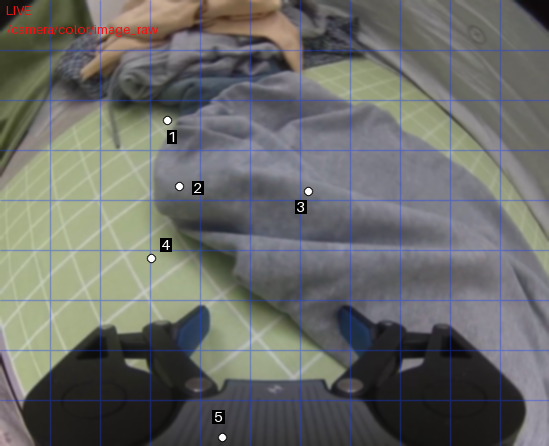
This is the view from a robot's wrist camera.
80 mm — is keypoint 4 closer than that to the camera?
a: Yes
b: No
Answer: b
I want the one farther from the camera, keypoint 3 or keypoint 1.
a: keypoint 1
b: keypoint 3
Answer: a
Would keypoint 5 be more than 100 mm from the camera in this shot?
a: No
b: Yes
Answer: a
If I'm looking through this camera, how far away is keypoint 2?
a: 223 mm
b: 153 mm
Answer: b
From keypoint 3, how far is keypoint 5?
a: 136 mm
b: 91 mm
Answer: a
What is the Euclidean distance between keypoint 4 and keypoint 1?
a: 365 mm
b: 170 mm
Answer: b
